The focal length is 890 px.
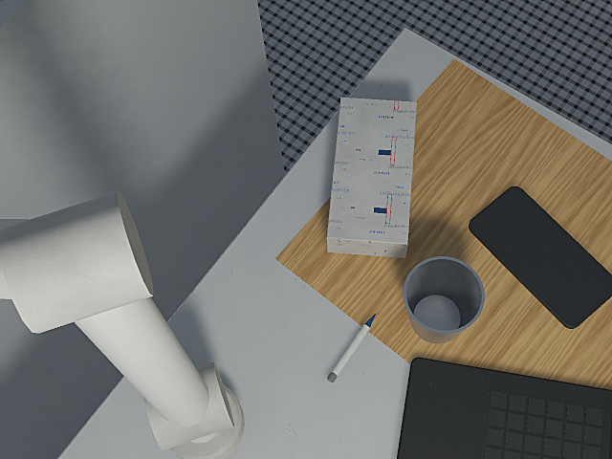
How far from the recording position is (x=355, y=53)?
80.62 inches

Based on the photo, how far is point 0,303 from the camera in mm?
1170

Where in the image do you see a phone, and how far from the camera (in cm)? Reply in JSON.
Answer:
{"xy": [542, 256], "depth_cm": 96.3}

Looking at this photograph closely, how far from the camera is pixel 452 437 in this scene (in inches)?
35.12

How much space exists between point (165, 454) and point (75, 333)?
554 mm

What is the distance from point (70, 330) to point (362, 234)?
2.098 ft

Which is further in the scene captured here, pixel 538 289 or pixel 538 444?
pixel 538 289

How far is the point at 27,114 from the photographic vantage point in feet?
3.250

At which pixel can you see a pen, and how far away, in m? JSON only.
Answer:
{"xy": [350, 350], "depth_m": 0.934}

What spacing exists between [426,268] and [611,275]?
8.35 inches

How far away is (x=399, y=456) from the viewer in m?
0.887

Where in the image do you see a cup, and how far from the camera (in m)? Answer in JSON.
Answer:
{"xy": [443, 298], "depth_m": 0.955}

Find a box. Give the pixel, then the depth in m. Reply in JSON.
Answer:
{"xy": [372, 178], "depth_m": 0.969}

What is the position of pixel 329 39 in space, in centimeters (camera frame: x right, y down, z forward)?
(5.4, -43.9, 206.5)

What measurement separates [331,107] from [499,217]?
3.471 ft

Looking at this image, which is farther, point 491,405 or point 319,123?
point 319,123

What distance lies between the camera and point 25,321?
1.594 ft

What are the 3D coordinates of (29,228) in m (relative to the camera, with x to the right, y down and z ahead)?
(-0.152, -0.001, 0.491)

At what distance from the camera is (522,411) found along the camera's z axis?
89.7 centimetres

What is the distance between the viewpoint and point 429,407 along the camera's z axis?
0.904 meters
